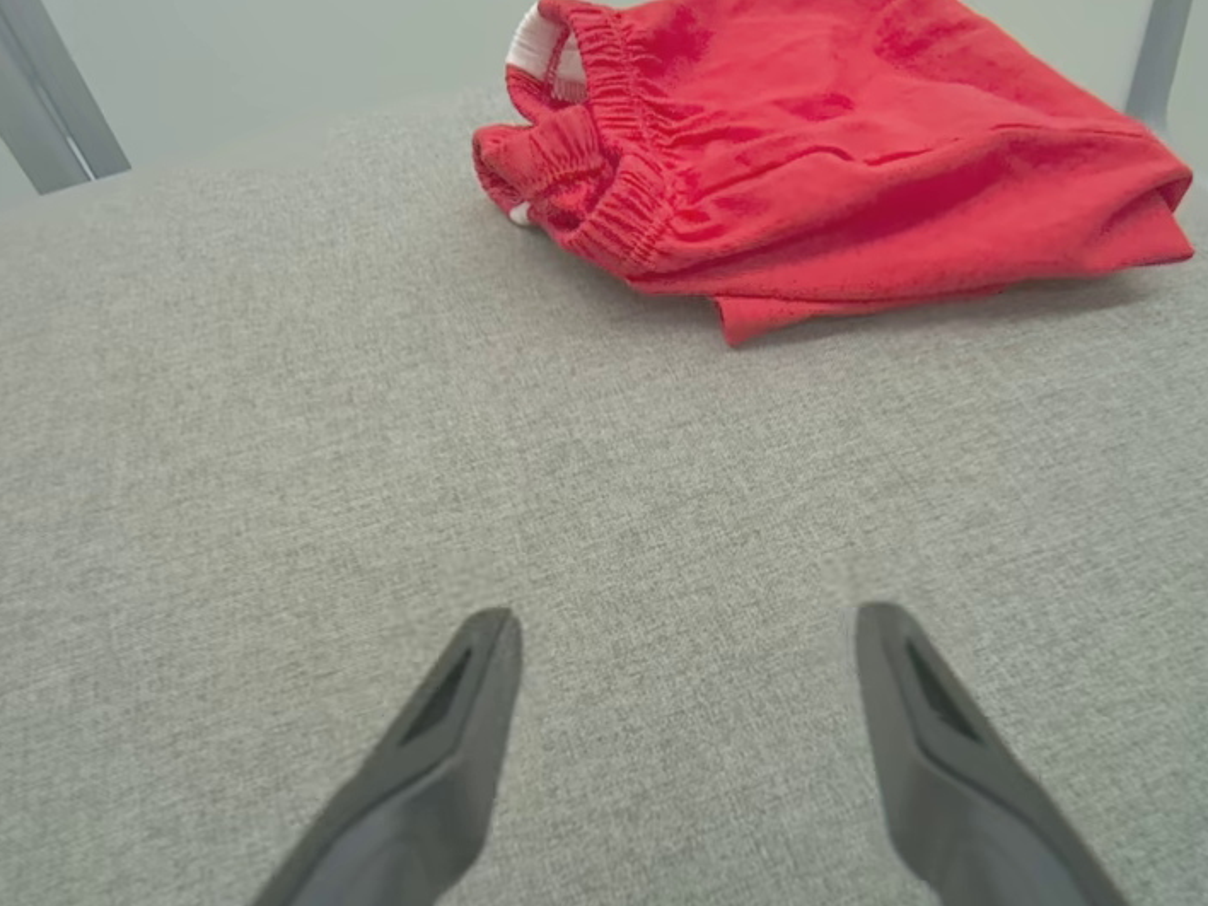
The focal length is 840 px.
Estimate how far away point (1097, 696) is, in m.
0.167
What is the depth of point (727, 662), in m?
0.175
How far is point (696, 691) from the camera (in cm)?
17.1
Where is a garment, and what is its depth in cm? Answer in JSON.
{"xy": [804, 151], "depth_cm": 22.4}
